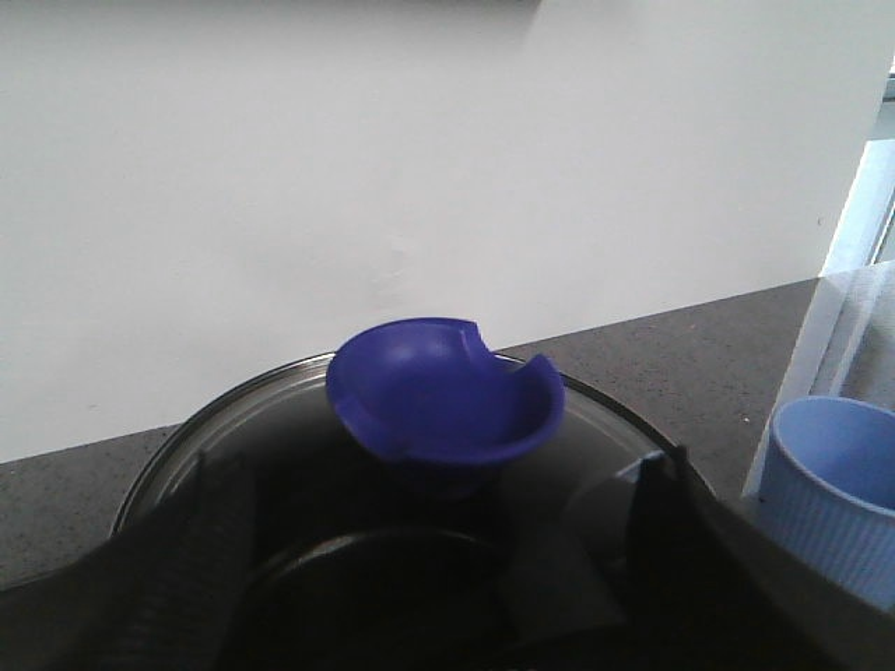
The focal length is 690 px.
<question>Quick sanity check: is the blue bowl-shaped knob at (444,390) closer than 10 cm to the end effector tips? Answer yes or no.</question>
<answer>Yes.</answer>
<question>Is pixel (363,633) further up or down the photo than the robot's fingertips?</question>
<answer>Down.</answer>
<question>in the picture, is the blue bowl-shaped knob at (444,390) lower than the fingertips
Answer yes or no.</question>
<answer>No.</answer>
